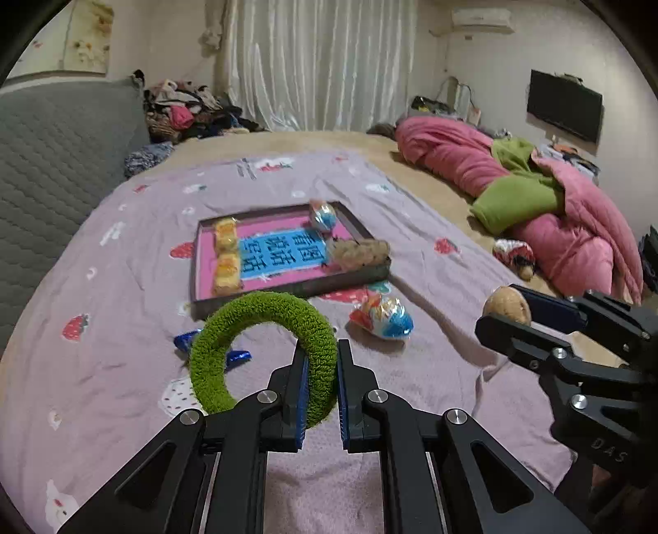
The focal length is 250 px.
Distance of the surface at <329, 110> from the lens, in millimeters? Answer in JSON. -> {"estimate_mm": 2322}
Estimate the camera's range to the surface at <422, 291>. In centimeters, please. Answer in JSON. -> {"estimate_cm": 37.7}
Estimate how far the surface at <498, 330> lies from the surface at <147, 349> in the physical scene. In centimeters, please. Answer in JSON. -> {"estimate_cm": 36.2}
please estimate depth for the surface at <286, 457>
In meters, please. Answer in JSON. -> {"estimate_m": 0.194}
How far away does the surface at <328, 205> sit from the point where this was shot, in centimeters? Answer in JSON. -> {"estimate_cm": 48.4}
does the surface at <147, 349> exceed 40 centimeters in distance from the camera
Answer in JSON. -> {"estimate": false}
